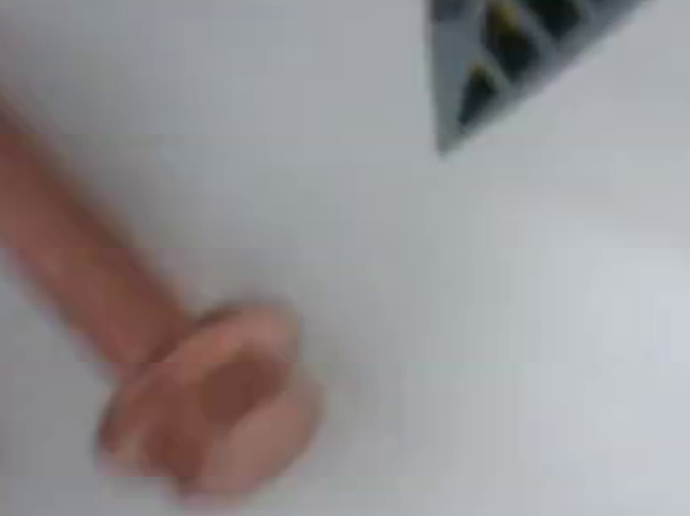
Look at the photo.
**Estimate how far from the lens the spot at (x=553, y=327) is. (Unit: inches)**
about 6.5 in

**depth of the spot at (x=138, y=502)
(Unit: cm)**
about 15.7 cm

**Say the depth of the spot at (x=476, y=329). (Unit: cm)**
about 16.3 cm

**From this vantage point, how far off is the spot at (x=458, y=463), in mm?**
about 162 mm

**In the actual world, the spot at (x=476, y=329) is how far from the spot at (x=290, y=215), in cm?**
about 4.4 cm

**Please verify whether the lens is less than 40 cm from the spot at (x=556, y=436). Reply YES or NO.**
YES

